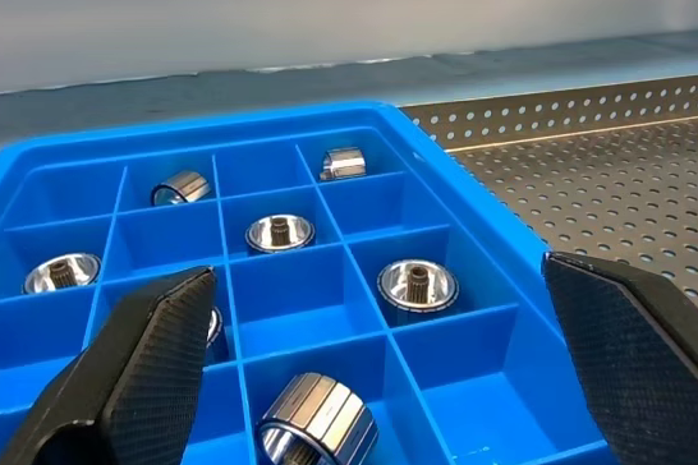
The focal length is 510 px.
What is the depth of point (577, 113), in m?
0.506
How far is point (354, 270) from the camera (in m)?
0.232
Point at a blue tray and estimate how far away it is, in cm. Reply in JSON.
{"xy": [472, 391], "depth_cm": 21.8}
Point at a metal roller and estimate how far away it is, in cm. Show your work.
Pixel: (318, 432)
Edges: (269, 411), (365, 459)
Span in pixels = sqrt((365 - 269)^2 + (459 - 411)^2) = 107 px
Actual span ≈ 3.7 cm
Depth = focal length * actual span / span in pixels = 510 * 3.7 / 107 = 17.6 cm
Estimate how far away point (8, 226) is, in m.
0.254
